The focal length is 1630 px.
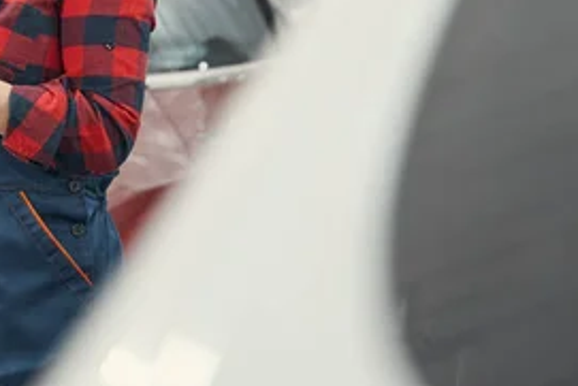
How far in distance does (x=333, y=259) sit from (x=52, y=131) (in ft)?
4.21

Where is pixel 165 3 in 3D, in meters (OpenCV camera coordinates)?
(-0.24, -0.37, 3.16)

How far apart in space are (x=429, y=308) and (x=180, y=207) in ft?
0.42

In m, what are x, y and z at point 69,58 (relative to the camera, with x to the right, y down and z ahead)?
(-0.28, -0.17, 2.03)

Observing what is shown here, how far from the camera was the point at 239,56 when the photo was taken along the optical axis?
3.34 metres

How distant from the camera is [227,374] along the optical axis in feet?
2.27

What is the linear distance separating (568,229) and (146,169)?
1.98 meters

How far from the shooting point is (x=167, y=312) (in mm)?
726

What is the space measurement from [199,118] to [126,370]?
7.62ft

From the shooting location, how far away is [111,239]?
86.3 inches

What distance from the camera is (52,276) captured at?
2.08 m

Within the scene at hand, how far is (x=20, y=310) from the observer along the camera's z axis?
208 cm

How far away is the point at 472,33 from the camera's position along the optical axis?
0.82 meters

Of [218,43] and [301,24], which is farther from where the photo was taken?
[218,43]

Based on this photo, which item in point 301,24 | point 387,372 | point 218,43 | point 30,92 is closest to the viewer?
point 387,372

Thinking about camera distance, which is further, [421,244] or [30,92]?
[30,92]

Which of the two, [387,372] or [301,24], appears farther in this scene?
[301,24]

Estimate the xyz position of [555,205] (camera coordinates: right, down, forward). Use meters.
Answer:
(0.13, 0.01, 0.81)

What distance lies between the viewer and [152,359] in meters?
0.71

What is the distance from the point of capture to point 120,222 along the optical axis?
270cm

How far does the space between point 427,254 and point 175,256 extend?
4.6 inches

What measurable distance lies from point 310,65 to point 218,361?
17cm

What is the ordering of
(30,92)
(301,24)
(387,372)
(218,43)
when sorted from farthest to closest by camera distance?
(218,43), (30,92), (301,24), (387,372)
